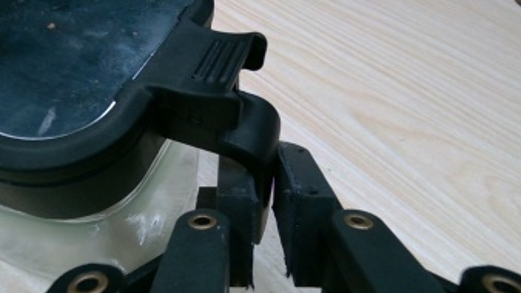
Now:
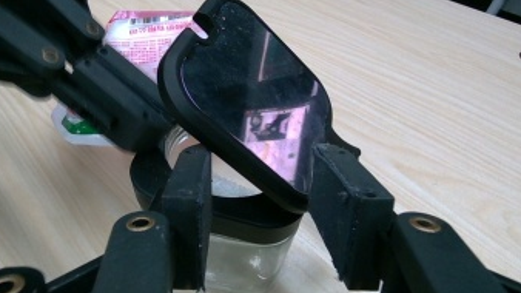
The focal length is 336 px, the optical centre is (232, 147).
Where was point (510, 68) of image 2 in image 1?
[503, 11]
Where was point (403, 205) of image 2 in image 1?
[358, 167]
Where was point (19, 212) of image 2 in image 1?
out of view
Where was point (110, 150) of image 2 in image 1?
out of view
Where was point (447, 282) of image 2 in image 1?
on the gripper
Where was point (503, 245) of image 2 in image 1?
[482, 220]
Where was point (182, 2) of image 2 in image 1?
out of view
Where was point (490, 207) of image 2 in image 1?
[470, 170]
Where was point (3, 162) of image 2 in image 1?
out of view
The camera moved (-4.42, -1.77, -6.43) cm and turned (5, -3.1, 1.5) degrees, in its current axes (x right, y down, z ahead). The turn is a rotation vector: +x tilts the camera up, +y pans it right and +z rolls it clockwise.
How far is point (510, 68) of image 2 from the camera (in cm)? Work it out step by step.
Same point in image 1: (503, 11)
Lens distortion: small
Without the rotation = (503, 11) rotated by (-5, 3.1, -1.5) degrees = (521, 31)
Shift in y = 31 - 68 = -37 px
Pixels from centre = 31 - 147 = -116 px
Depth = (focal length * move down - pixels from centre * move ahead) / shift = (336 * (-1.77) - (-116) * (-6.43)) / (-37) = (-594.72 - 745.88) / (-37) = -1340.6 / (-37) = 36.2 cm
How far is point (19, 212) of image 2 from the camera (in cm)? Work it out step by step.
Same point in image 1: out of view, so can't triangulate
Depth by eye ~ 21.2 cm
